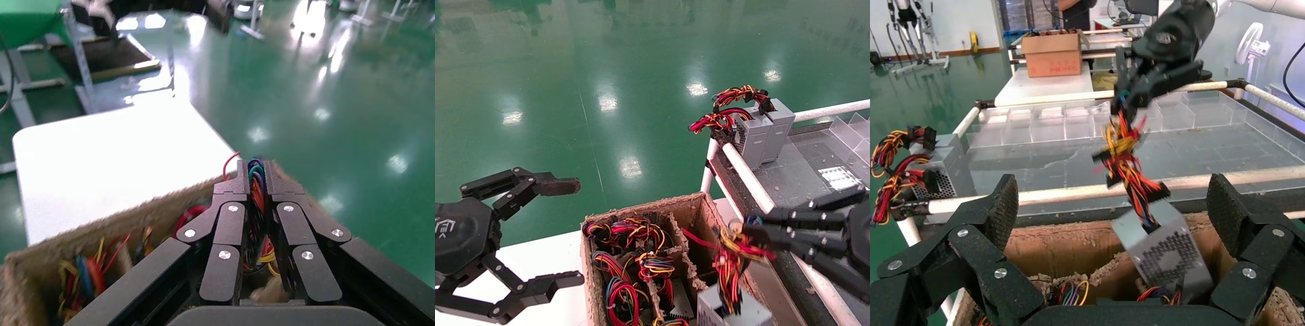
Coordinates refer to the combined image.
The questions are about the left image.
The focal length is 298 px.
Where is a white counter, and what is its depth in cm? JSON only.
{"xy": [116, 163], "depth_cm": 85.6}
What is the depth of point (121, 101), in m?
1.676
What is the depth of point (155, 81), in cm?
175.1
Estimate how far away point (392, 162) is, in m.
2.005
